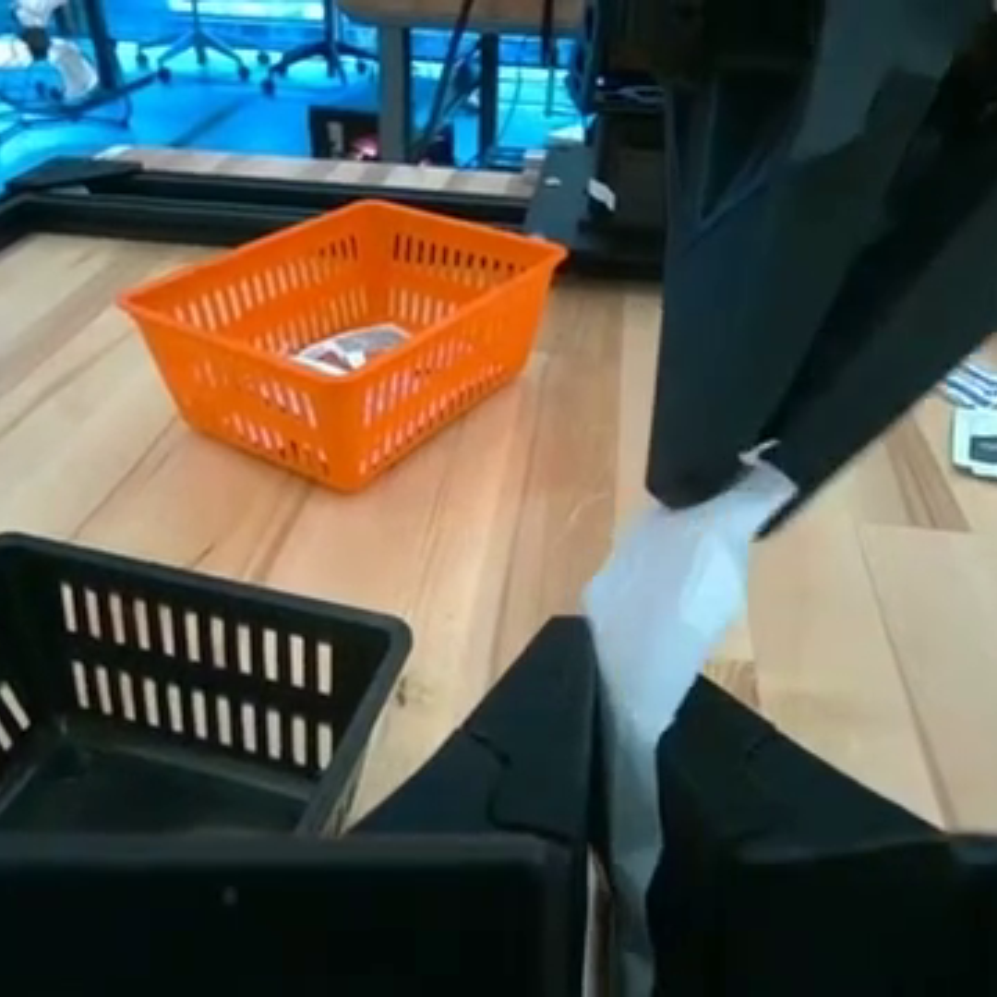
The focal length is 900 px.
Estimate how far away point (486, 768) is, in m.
0.067
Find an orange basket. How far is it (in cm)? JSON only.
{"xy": [397, 264], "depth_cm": 44.4}
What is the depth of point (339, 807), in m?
0.186
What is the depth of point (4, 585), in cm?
22.3
